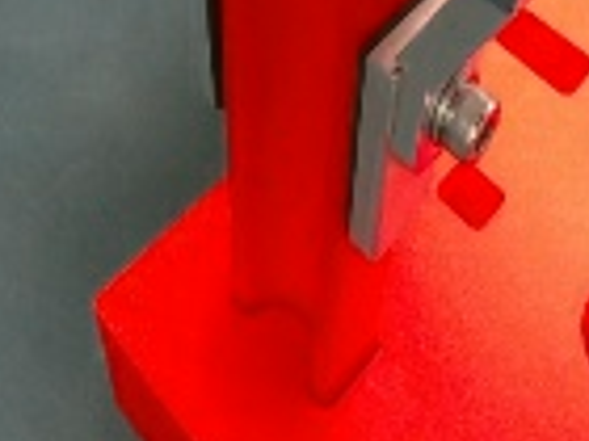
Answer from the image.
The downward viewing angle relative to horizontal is 50°.
